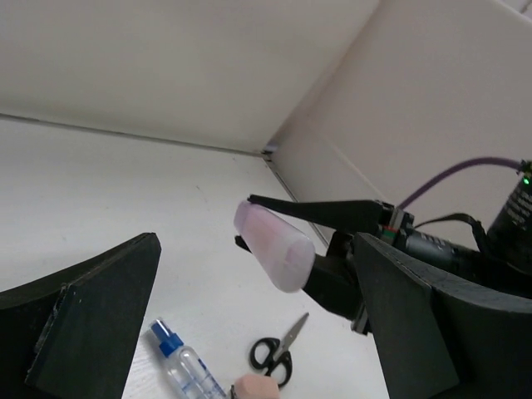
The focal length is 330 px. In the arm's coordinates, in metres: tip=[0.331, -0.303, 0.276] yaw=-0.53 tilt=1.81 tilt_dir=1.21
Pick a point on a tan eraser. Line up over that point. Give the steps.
Tan eraser: pixel (252, 386)
Going straight down, the gripper lands: below the image
Offset right in the image ≈ 0.136 m
Offset up in the image ≈ 0.065 m
Image right, in the arm's axes = (cos(yaw), sin(yaw)) = (cos(-0.53), sin(-0.53)) = (0.863, -0.506)
Image up, in the arm's axes = (-sin(yaw), cos(yaw)) = (0.506, 0.863)
Move = offset right * image right + offset up * image up = 0.136 * (0.863, -0.506) + 0.065 * (0.506, 0.863) = (0.150, -0.013) m
Target = tip + move = (0.331, -0.303) + (0.150, -0.013) = (0.481, -0.316) m
Distance to move = sqrt(0.150^2 + (-0.013)^2) = 0.151 m
Lined up before the move (within 0.02 m)? 0.151 >= 0.02, so no
